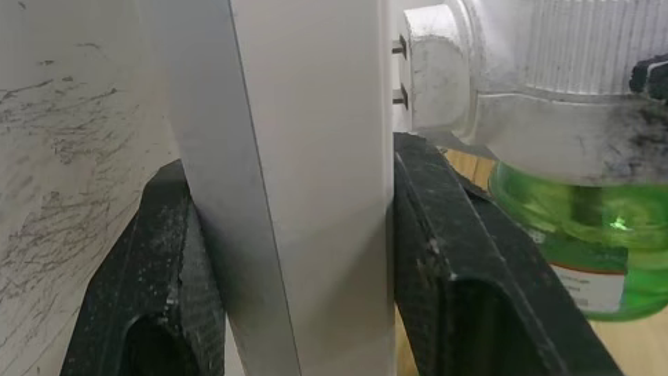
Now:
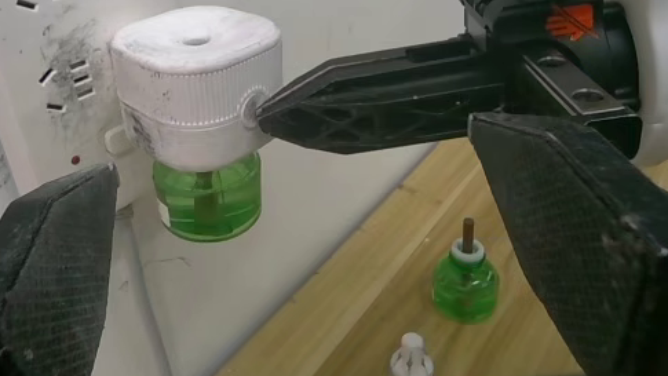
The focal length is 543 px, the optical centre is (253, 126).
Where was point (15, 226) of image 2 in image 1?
on the gripper
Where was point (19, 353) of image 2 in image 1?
on the gripper
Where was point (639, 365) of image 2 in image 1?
on the gripper
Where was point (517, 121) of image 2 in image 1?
on the gripper
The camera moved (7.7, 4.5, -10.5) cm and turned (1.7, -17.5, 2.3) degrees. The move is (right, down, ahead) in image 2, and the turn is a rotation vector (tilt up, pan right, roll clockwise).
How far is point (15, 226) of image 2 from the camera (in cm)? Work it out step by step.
Match in image 1: it moves with the camera, so can't triangulate
Depth by eye ≈ 7.4 cm
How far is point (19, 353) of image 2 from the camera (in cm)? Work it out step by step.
Match in image 1: it moves with the camera, so can't triangulate
Depth by eye ≈ 6.2 cm
